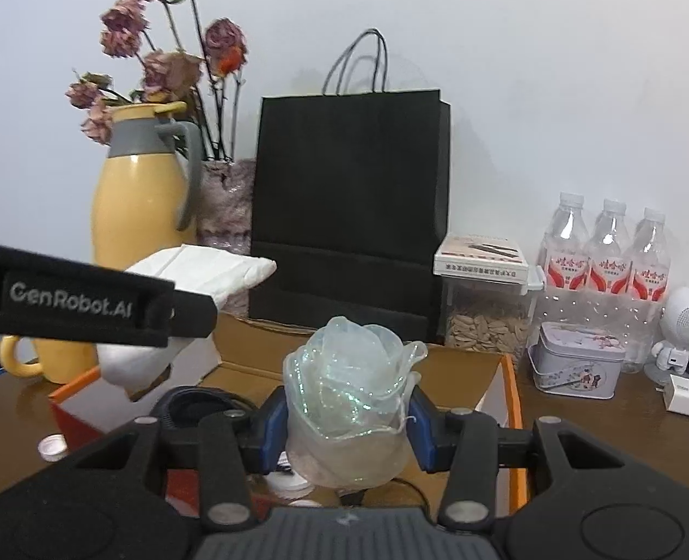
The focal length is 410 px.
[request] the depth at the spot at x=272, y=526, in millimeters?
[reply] Maybe 51mm.
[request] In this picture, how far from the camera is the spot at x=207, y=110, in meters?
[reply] Around 0.599m.
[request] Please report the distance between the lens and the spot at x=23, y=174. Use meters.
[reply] Approximately 0.947m.
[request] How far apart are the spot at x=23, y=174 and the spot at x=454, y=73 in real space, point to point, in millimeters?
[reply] Close to 1239mm.
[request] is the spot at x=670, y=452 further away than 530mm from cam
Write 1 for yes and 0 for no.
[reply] 0
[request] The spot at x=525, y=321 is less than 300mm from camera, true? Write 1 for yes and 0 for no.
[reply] 0
